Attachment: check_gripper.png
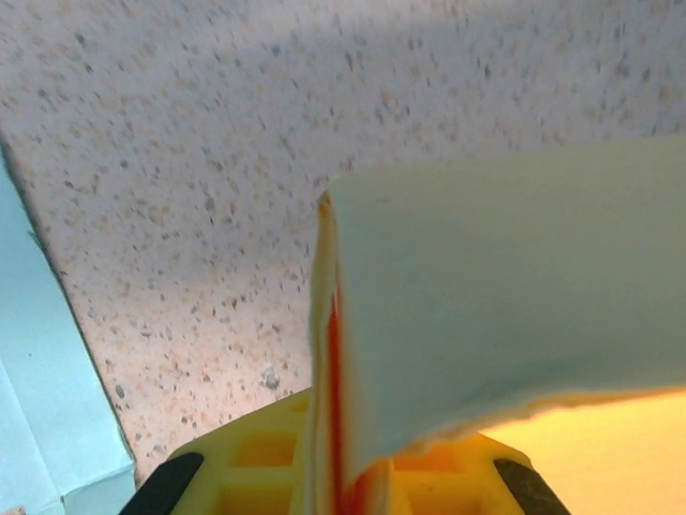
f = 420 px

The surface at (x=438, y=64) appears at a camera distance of 0.148 meters.
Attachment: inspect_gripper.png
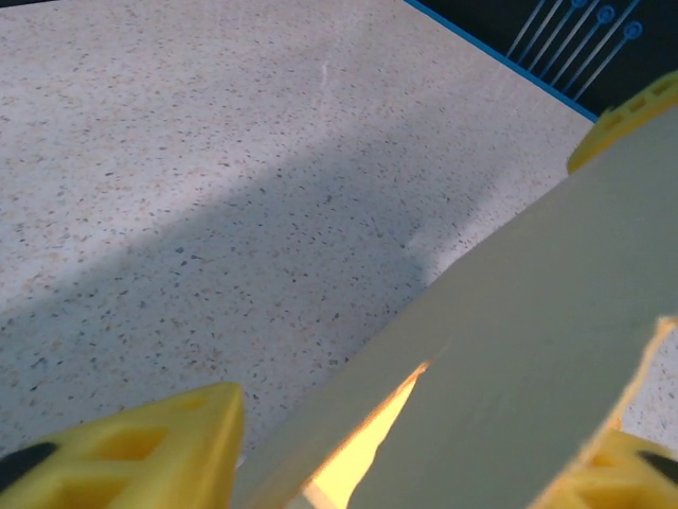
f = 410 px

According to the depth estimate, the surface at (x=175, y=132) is 0.287 meters from the camera.
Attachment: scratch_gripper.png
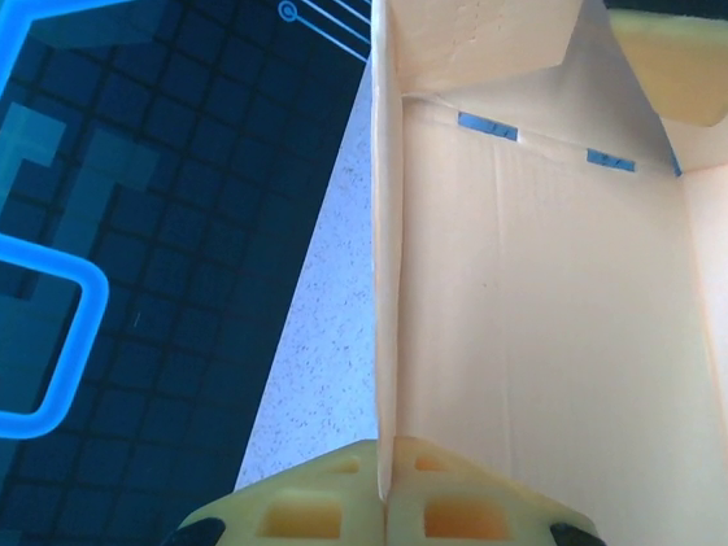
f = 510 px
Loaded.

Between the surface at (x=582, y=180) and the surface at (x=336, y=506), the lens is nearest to the surface at (x=336, y=506).
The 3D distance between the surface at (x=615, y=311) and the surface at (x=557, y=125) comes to 0.057 meters.
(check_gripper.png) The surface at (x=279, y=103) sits 0.156 meters from the camera.
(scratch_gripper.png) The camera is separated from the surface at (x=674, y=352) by 0.143 meters.
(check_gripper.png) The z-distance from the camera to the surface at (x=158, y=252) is 0.165 meters.
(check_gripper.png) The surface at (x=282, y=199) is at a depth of 0.158 meters.
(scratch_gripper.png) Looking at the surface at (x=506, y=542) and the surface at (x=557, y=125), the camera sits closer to the surface at (x=506, y=542).
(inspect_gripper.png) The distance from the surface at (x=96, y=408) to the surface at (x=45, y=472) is 0.137 meters.
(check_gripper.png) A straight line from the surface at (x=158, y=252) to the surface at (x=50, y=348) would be 0.062 meters long.
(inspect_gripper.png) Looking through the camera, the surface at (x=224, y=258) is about 0.238 meters away.
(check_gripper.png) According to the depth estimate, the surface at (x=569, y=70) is 0.143 meters from the camera.
